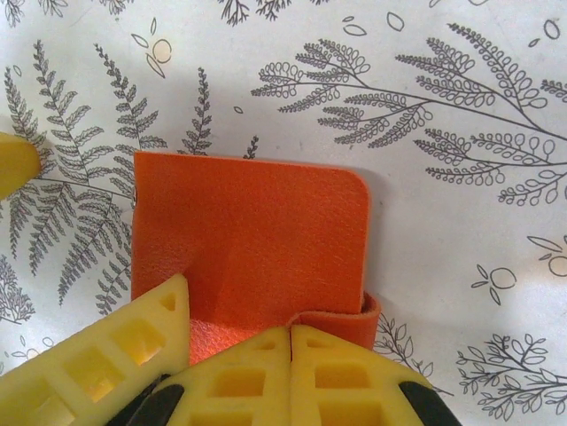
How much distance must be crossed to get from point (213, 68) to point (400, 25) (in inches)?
2.16

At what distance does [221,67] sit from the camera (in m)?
0.105

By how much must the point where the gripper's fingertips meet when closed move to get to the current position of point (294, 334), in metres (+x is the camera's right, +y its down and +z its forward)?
(0.001, -0.006, -0.010)

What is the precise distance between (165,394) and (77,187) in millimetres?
101

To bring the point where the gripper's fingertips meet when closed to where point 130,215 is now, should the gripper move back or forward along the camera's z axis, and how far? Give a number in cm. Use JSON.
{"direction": "forward", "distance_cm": 3.1}

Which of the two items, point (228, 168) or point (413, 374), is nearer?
point (413, 374)

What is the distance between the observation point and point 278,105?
0.101m

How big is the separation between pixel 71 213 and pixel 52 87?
0.048 m

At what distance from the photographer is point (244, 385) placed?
0.237 ft

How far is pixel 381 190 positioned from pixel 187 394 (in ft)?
0.221

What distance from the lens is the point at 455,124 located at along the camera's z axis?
87 mm

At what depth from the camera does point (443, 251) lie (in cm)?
9.2

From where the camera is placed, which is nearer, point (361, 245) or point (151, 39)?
point (361, 245)

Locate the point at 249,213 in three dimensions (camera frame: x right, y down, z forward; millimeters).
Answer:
(-11, 0, 100)

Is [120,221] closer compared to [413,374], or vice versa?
[413,374]

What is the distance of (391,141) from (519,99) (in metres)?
0.031

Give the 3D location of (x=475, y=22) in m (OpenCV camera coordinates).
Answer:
(0.046, -0.046, 0.082)

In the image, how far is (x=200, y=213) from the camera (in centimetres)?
10.5

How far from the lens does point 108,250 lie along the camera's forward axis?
130 mm

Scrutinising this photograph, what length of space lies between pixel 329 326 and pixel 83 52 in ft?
0.409

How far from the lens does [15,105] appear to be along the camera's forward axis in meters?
0.136

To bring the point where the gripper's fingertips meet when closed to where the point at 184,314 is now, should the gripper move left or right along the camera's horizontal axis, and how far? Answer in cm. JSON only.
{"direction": "left", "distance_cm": 2.8}

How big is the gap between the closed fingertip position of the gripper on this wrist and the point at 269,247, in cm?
2.7

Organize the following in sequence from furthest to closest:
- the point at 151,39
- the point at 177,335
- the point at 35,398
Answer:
the point at 151,39 → the point at 177,335 → the point at 35,398

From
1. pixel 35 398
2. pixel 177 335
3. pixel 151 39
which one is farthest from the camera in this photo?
pixel 151 39

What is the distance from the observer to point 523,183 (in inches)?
3.29

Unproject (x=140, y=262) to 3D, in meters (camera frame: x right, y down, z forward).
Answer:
(-0.048, 0.016, 0.113)
